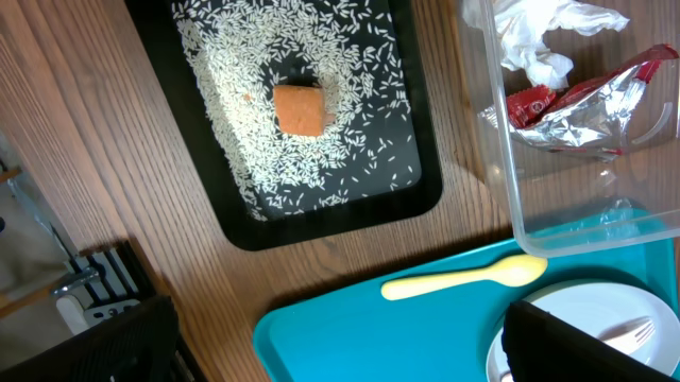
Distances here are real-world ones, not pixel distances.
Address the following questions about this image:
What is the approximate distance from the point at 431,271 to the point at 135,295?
29.6 centimetres

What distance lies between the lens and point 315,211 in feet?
1.06

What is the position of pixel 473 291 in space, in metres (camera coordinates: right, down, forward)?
(0.133, 0.100, 0.347)

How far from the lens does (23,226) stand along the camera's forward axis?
135.6 centimetres

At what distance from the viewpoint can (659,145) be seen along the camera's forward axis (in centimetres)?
29.1

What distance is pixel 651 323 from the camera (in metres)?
0.34

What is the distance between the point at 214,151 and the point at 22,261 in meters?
1.67

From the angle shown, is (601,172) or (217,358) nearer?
(601,172)

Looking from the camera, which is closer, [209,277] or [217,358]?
[209,277]

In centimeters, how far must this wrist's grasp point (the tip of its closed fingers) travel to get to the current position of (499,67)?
16.2

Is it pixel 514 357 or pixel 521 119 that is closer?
pixel 514 357

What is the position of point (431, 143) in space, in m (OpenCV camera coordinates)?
(0.072, -0.038, 0.273)

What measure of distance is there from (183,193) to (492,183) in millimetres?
286

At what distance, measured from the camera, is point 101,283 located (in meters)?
0.34

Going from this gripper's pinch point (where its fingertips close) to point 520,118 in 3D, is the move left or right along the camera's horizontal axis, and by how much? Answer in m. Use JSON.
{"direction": "right", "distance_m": 0.131}

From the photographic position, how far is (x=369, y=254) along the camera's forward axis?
34.1cm

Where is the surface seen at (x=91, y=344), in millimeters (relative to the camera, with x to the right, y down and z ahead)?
(-47, 29, 65)

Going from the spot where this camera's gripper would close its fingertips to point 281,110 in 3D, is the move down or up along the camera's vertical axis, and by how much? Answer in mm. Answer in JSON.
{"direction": "up", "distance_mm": 97}

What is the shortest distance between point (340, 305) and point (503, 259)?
0.17 m

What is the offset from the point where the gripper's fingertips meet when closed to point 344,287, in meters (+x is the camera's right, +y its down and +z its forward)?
(0.005, 0.064, 0.260)

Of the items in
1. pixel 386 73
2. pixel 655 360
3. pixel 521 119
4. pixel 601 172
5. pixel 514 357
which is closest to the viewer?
pixel 514 357

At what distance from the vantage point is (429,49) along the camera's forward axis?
0.27 m

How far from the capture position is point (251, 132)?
298 millimetres

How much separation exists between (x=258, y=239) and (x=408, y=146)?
0.15 metres

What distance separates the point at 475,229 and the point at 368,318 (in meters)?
0.14

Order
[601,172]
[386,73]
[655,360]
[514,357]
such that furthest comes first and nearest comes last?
[655,360] → [601,172] → [386,73] → [514,357]

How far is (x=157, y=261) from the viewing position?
356mm
